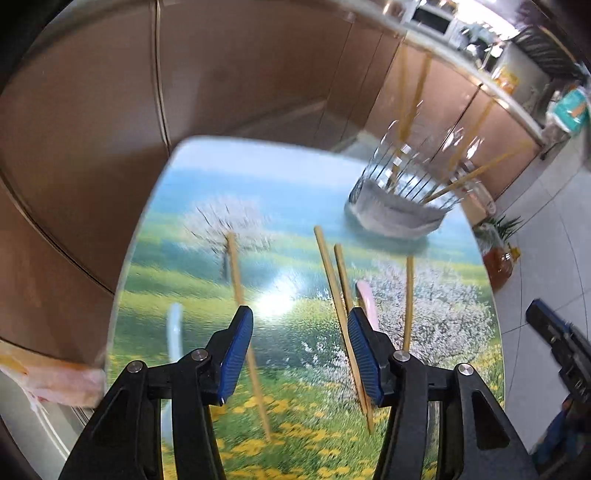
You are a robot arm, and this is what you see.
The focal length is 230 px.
[request] Could you estimate how far the point at (x=343, y=213) is from the camera?
[reply] About 32.4 centimetres
[request] How far is the point at (x=434, y=305) located from the point at (x=266, y=245)?
[reply] About 25.0 centimetres
[request] depth of the point at (x=382, y=82)
[reply] About 89.7 centimetres
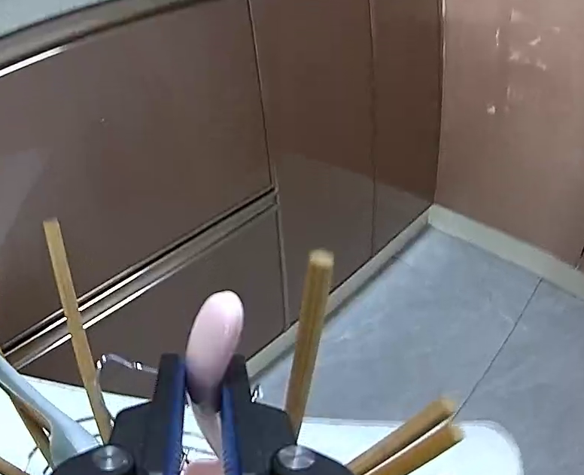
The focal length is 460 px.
[request] Could you estimate how far the point at (x=60, y=181) is from the camera?
[reply] About 44.6 centimetres
[request] How far is the point at (x=372, y=376) located from the point at (x=86, y=263)?
[reply] About 63.3 centimetres
[request] depth of the point at (x=496, y=4)
[reply] About 83.3 centimetres
